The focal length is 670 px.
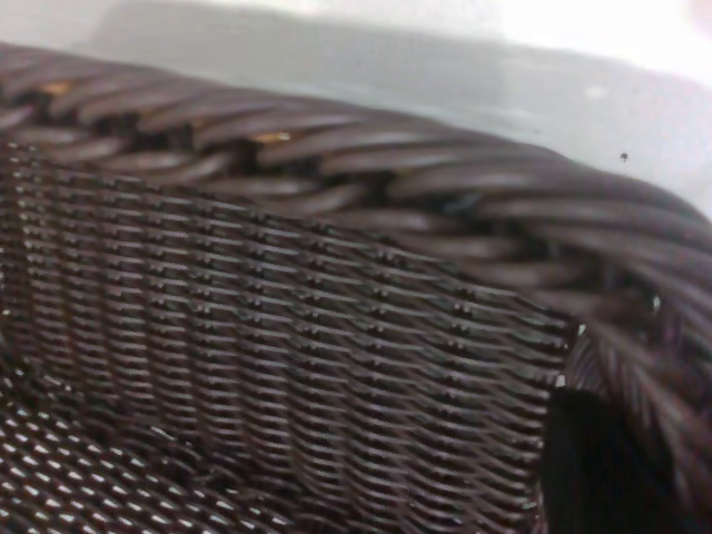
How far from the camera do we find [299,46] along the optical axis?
8.46 inches

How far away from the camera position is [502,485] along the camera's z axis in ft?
0.65

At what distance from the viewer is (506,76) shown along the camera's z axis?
188mm

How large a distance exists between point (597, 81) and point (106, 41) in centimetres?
17.3

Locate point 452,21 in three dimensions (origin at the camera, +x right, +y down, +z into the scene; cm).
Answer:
(2.9, -7.0, 19.1)

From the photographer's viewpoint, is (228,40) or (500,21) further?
(228,40)

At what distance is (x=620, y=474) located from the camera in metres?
0.10

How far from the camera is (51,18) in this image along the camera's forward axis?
0.845 ft

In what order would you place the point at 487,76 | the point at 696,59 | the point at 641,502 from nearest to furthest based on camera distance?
the point at 641,502 → the point at 696,59 → the point at 487,76

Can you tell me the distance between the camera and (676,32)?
0.17m

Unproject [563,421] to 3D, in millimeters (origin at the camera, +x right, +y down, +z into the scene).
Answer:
(36, 25, 115)

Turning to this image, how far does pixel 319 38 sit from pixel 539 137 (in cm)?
7.4

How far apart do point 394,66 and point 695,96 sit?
8.1 cm

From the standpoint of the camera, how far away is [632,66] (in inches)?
6.84

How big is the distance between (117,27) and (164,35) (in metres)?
0.02

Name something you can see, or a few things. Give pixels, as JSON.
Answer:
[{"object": "woven wall", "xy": [334, 367]}]

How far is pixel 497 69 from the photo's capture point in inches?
7.43

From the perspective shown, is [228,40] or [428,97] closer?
[428,97]
